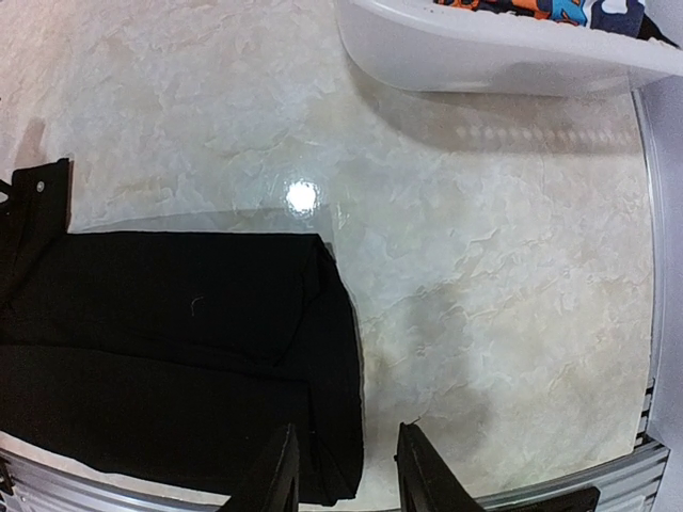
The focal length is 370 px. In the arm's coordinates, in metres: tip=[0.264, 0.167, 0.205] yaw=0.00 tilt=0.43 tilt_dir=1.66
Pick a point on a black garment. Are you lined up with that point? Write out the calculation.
Black garment: pixel (160, 351)
Going straight down, the gripper lands at: (355, 323)
Offset right in the image ≈ -0.172 m
Offset up in the image ≈ -0.029 m
Image right, in the arm's axes = (cos(yaw), sin(yaw)) = (cos(0.00), sin(0.00)) = (1.000, 0.000)
Image up, in the arm's axes = (-sin(yaw), cos(yaw)) = (0.000, 1.000)
Move = offset right × image right + offset up × image up = -0.172 × (1.000, 0.000) + (-0.029) × (0.000, 1.000) = (-0.172, -0.029) m
Target = tip + move = (0.264, 0.167) + (-0.172, -0.029) = (0.092, 0.138) m
Length of the move = √((-0.172)² + (-0.029)²) = 0.174 m
Lined up (within 0.02 m)? 0.174 ≥ 0.02, so no
